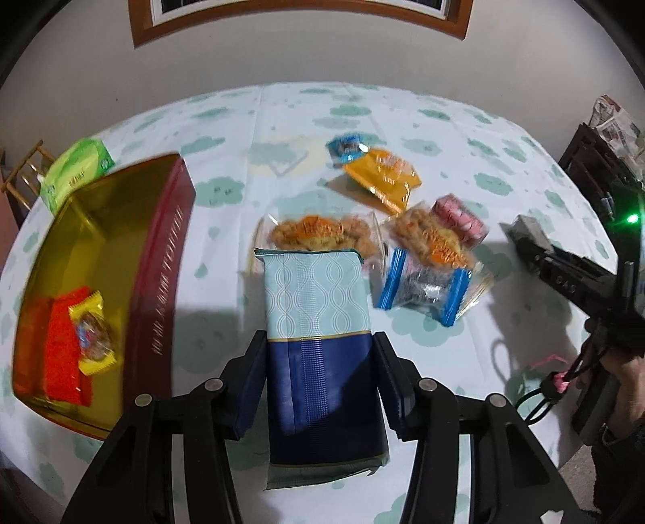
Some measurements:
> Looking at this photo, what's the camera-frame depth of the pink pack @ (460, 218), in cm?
About 17.8 centimeters.
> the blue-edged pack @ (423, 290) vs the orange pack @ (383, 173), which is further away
Farther: the orange pack
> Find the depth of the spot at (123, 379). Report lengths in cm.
That's 8.7 centimeters.
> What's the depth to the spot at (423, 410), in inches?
Approximately 2.7 inches.
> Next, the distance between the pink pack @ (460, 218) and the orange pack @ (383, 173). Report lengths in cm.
7.9 centimeters
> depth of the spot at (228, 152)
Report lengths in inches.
10.3 inches or so.
